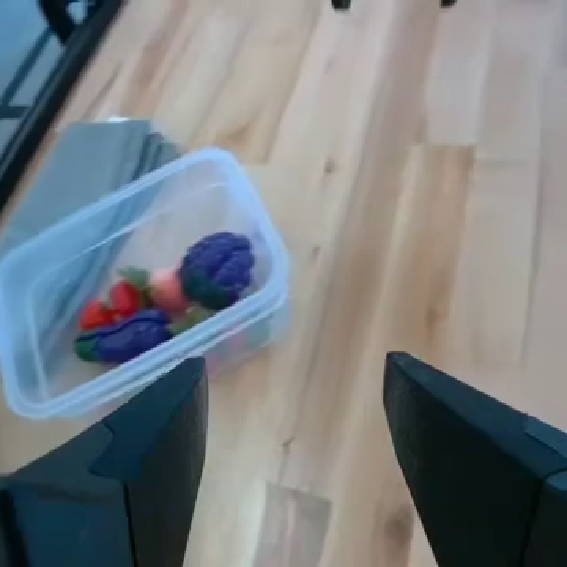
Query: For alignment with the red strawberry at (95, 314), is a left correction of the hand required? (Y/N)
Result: Y
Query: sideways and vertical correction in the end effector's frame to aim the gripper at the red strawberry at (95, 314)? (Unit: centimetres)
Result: 11.9 centimeters to the left, 8.6 centimeters down
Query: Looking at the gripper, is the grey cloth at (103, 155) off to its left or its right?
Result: left
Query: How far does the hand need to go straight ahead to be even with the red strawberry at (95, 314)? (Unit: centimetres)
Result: about 23.9 centimeters
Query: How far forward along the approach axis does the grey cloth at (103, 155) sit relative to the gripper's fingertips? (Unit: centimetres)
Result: about 37.4 centimeters
